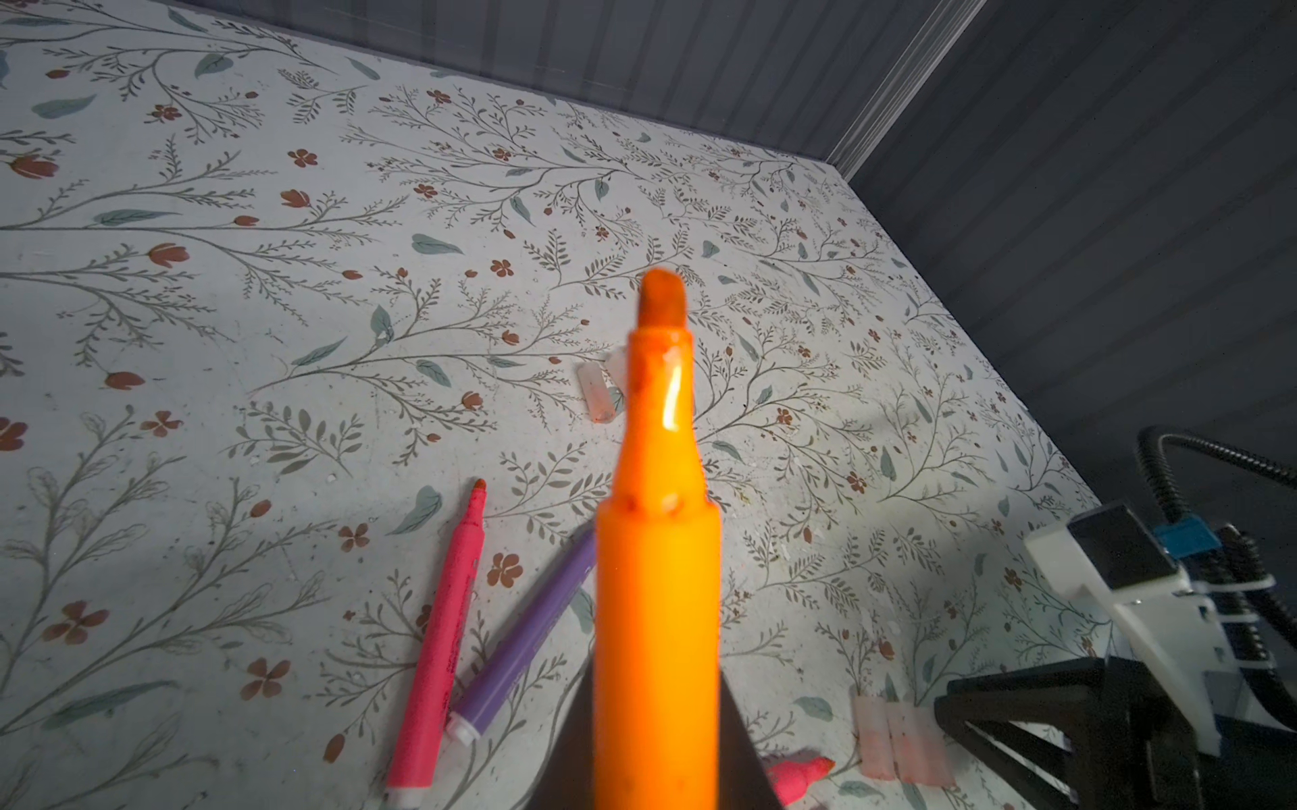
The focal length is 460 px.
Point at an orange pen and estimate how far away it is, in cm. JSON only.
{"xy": [659, 518], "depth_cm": 5.0}
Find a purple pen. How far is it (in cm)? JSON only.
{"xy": [479, 704], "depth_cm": 8.3}
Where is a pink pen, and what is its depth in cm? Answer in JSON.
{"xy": [412, 771], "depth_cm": 6.1}
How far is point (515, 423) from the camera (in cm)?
26.9
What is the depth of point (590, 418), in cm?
29.2
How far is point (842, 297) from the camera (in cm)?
52.1
